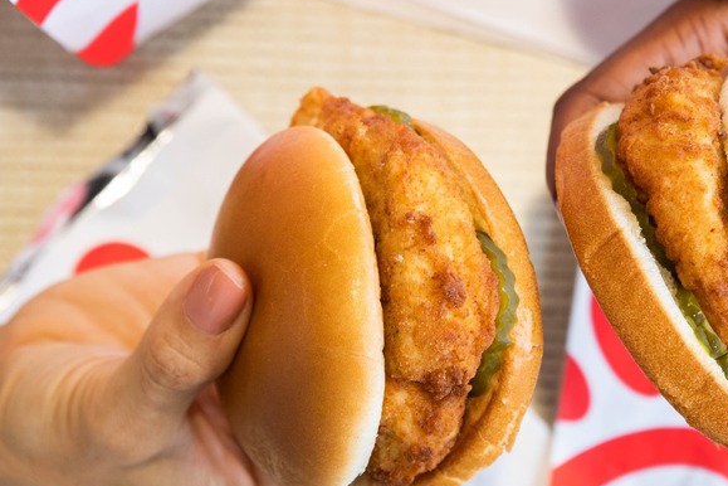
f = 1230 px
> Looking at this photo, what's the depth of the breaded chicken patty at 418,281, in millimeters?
Approx. 334 mm.
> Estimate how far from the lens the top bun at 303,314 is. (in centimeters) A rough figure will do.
Approx. 32 cm.
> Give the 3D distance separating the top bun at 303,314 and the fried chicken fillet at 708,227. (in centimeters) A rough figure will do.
Approx. 11 cm.
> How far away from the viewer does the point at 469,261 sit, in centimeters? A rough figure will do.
Approx. 34 cm.
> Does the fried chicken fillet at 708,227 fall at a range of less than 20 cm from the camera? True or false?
False.
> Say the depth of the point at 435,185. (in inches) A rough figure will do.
Approx. 13 in.
